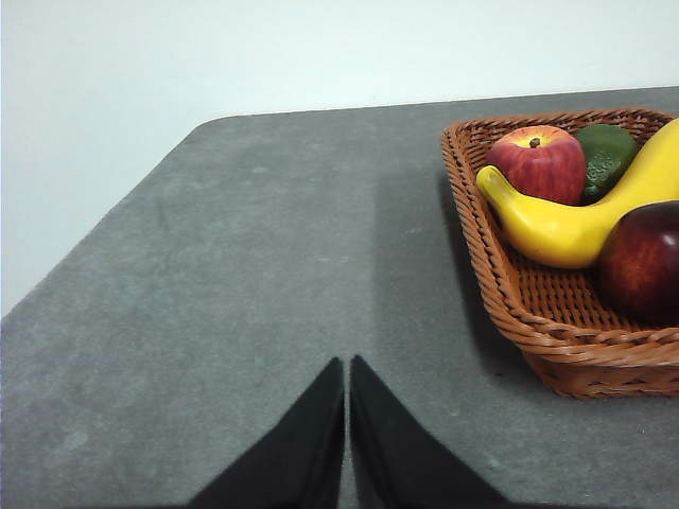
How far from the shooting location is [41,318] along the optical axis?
0.34 metres

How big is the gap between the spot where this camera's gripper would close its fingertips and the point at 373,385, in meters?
0.02

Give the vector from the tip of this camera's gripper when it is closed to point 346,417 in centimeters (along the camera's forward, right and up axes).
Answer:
(11.7, -0.2, -5.1)

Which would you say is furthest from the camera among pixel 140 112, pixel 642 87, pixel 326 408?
pixel 140 112

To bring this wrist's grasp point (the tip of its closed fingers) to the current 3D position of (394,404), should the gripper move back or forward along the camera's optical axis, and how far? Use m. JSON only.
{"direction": "back", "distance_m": 0.028}

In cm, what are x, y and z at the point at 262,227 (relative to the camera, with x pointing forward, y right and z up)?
(42.6, -7.5, 2.4)

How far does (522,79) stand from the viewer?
2.208 feet

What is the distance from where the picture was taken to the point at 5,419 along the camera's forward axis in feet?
0.87

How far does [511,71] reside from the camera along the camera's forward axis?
0.67 metres

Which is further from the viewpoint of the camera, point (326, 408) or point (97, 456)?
point (97, 456)

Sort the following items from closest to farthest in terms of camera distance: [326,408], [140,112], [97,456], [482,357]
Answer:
[326,408]
[97,456]
[482,357]
[140,112]

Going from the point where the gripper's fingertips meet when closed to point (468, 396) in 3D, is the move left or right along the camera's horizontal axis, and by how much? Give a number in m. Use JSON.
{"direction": "right", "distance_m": 0.063}

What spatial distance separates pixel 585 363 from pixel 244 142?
0.53 metres

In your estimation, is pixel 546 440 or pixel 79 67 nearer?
pixel 546 440

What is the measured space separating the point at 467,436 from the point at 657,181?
21.2 cm

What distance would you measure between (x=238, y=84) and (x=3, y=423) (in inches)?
21.68

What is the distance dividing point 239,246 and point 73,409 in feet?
0.57

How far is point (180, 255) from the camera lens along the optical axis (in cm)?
39.7

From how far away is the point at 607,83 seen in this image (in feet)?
2.20

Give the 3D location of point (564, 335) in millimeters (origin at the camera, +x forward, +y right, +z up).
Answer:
(203, 91, -34)

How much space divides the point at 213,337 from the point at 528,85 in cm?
58.0

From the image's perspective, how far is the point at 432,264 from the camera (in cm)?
35.8

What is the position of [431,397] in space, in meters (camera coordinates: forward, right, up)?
(0.256, 0.044, -0.075)

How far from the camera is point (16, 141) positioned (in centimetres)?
75.6

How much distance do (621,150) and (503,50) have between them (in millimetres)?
353

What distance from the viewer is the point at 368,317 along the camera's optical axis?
1.030 feet

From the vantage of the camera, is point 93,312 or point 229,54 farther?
point 229,54
